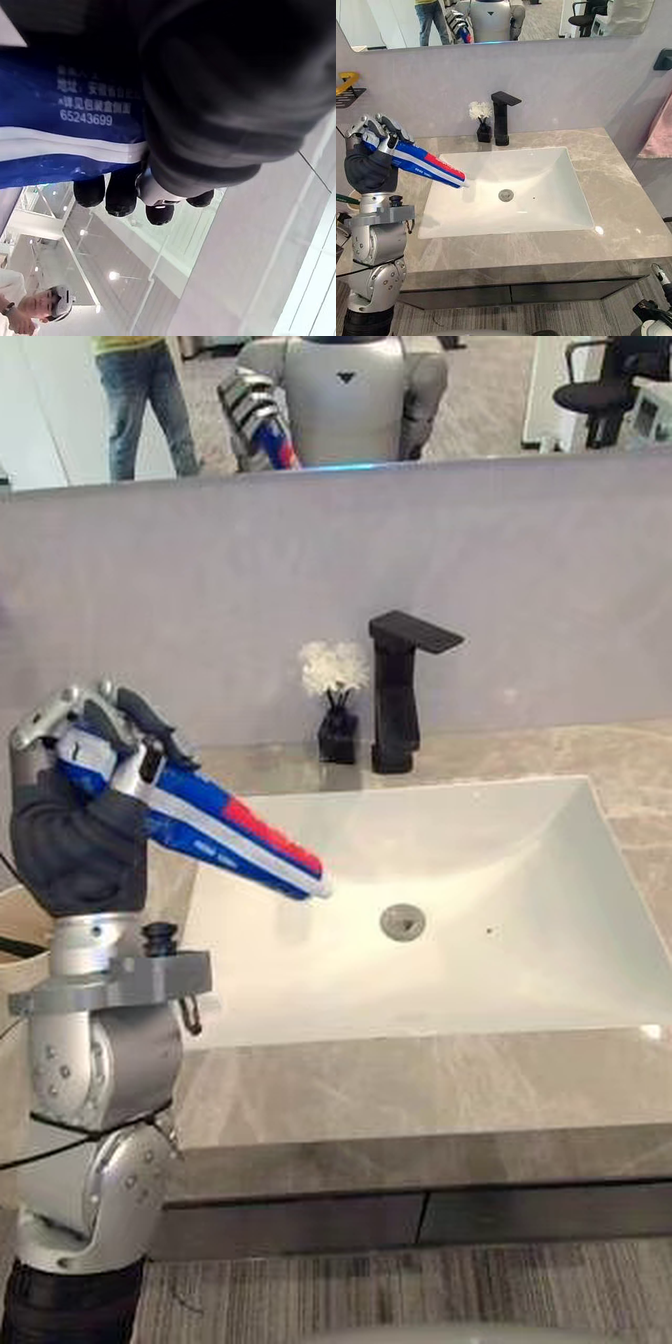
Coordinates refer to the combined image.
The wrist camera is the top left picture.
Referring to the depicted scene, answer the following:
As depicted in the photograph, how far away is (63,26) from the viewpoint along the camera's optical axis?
0.062 metres

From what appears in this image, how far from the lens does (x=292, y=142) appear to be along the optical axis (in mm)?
67

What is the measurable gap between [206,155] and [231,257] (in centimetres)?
105.1

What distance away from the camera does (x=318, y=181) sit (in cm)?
118.6

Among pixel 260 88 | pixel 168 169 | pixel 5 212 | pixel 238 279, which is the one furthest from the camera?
pixel 238 279

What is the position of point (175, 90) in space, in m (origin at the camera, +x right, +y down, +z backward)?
(0.002, -0.022, -0.062)

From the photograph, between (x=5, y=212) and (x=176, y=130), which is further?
(x=5, y=212)

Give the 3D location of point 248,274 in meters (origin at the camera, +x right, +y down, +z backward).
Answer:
(0.368, 0.494, -0.998)

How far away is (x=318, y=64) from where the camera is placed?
0.047 metres

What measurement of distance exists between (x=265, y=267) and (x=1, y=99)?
1207 mm

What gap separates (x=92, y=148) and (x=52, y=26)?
1.67 inches

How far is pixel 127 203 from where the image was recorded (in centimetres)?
12.2

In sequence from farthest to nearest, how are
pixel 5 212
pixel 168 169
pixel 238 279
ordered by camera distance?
pixel 238 279, pixel 5 212, pixel 168 169

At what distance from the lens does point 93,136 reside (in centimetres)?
8.3

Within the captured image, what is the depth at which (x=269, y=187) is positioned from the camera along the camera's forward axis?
3.313ft

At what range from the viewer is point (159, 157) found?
0.080 meters

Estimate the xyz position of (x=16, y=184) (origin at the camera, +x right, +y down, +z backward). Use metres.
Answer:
(-0.065, 0.007, -0.087)

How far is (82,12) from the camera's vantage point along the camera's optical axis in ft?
0.197

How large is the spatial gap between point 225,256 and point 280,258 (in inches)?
12.60

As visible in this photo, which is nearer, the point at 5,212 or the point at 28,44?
the point at 28,44

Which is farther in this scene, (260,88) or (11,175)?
(11,175)

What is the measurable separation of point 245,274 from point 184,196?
1072mm

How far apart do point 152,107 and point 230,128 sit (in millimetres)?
26
